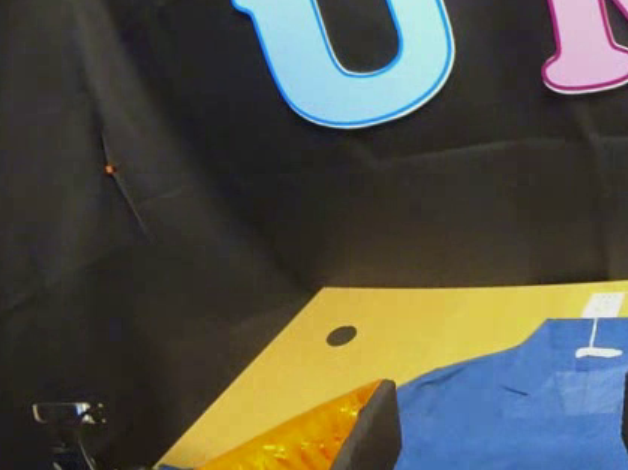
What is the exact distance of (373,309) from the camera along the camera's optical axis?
804 millimetres

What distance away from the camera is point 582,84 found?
0.458 m

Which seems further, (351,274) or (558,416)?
(351,274)

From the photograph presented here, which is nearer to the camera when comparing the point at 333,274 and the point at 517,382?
the point at 517,382

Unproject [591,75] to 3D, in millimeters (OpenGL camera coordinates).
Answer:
(300, 207, -446)

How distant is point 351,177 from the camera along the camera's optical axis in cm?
74.3

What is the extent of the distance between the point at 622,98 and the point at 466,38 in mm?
205

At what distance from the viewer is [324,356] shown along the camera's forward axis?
72.4 centimetres

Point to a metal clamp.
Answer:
[71, 440]

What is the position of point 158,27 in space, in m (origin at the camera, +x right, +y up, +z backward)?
(-0.324, 0.404, -0.787)

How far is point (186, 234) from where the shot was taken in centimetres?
94.8

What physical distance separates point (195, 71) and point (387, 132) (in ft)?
1.256

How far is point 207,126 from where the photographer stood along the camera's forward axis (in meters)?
0.854

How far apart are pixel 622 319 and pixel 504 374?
0.164 m

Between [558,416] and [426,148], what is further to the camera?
[426,148]

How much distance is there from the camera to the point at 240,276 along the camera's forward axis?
98.3cm

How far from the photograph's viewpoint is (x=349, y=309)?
840 mm

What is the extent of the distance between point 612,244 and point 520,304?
16.7cm
